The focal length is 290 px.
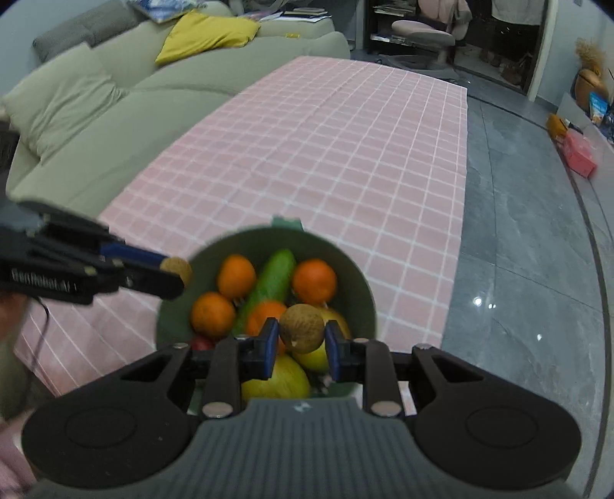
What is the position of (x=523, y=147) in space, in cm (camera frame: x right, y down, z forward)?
(128.3, -64.3, 122.0)

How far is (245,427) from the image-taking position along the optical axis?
0.157ft

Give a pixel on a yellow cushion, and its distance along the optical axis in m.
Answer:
[207, 32], 0.976 m

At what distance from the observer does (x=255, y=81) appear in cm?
77.8

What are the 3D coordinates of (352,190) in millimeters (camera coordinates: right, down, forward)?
(74, -104, 429)

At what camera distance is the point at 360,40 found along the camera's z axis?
2.02 m

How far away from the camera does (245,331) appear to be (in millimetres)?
238

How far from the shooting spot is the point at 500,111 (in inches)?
58.65

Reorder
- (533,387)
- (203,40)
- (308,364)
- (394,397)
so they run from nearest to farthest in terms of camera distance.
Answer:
(394,397)
(308,364)
(533,387)
(203,40)

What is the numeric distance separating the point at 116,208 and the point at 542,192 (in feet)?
5.30

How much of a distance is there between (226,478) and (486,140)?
1709mm

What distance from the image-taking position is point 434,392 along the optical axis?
2.48 inches

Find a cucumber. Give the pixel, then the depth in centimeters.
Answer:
(270,284), 27.3 centimeters

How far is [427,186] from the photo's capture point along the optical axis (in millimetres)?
428

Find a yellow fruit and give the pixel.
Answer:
(275, 379)

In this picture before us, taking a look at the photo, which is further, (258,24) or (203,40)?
(258,24)

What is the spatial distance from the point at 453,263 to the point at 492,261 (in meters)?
0.64

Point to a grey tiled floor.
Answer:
(529, 230)

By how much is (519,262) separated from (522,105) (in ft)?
6.16

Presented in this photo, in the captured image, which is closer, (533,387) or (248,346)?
(248,346)

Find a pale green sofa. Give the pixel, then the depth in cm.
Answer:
[96, 127], 66.6 cm

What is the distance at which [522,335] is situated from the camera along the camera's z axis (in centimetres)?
65.7
